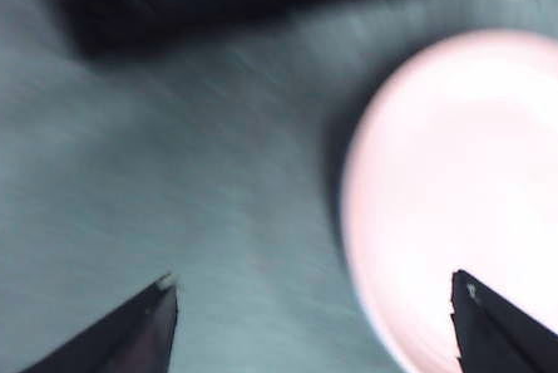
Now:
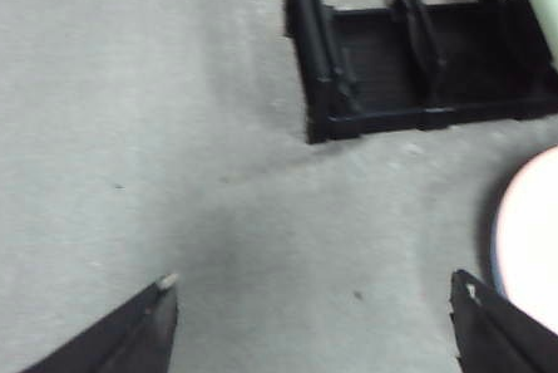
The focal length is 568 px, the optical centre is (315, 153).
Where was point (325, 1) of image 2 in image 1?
out of view
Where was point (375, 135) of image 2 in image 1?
[183, 41]
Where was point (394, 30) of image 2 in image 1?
out of view
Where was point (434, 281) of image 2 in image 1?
[270, 249]
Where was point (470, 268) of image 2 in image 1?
[318, 222]
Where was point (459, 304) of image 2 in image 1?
on the gripper
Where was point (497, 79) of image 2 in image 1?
out of view
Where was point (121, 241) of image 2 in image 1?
out of view
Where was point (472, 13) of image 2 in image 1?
out of view
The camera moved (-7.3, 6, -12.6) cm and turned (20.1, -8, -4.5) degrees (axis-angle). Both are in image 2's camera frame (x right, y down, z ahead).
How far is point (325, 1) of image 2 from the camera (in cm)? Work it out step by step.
Match in image 1: out of view, so can't triangulate
Depth by eye ≈ 50.2 cm
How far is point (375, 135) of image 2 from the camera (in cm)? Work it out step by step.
Match in image 1: (183, 41)
Lens distortion: small
Corrected for the turn = (183, 41) rotated by (-20.1, 8, 4.5) degrees = (267, 236)
Shift in x = 267 - 375 = -108 px
Pixels from centre = 267 - 315 = -48 px
Depth = (focal length * move right - pixels from centre * move ahead) / shift = (568 * (-7.3) - (-48) * (-12.6)) / (-108) = (-4146.4 - 604.8) / (-108) = -4751.2 / (-108) = 44.0 cm
